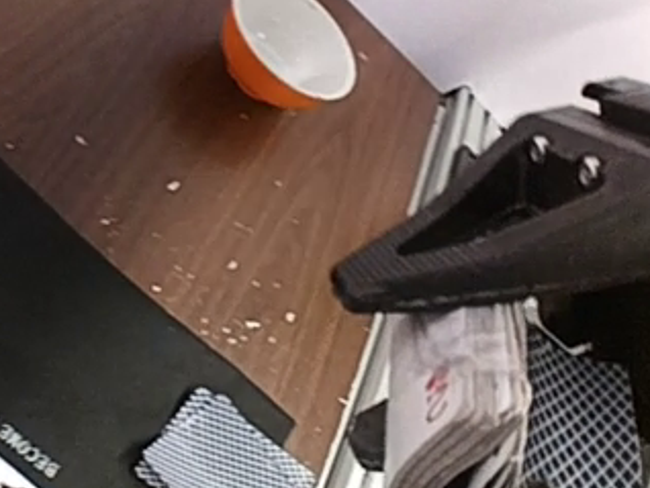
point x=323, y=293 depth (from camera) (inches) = 19.4
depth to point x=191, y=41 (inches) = 19.9
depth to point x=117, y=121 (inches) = 16.8
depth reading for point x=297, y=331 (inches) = 18.1
